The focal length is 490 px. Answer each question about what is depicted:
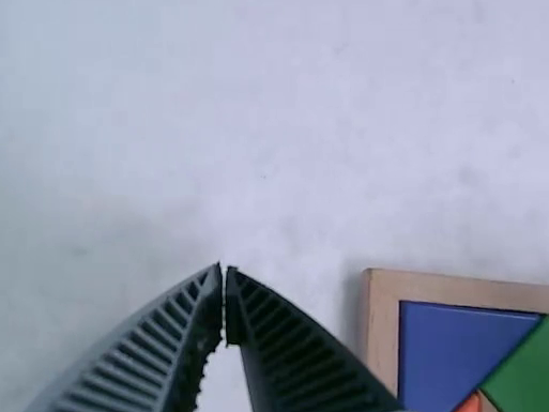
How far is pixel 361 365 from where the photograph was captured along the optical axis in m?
0.098

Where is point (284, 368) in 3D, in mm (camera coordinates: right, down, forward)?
(2, 32, 98)

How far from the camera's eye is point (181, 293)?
118mm

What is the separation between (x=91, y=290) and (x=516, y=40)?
0.177 meters

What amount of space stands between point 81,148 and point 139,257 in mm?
41

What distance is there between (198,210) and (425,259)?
78mm

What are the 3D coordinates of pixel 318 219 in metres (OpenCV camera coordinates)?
(0.015, 0.005, 0.165)

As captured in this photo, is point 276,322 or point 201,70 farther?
point 201,70

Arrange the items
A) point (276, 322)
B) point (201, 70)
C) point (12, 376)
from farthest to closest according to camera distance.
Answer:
1. point (201, 70)
2. point (12, 376)
3. point (276, 322)

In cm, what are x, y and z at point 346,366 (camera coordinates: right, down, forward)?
(1.4, 3.2, 9.9)

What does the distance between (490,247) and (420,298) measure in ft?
0.115

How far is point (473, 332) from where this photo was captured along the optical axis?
158 mm

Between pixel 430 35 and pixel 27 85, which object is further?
pixel 430 35

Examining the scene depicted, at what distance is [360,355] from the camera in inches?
6.22

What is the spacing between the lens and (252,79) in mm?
170

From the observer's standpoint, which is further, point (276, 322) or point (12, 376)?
point (12, 376)

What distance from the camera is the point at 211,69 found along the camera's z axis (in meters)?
0.168

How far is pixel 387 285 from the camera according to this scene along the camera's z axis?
0.158 metres

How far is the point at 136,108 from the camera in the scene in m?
0.161

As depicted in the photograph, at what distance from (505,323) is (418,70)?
91 mm

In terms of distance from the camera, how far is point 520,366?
0.519ft

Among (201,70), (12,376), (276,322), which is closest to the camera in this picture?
(276,322)

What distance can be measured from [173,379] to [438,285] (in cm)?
9.8
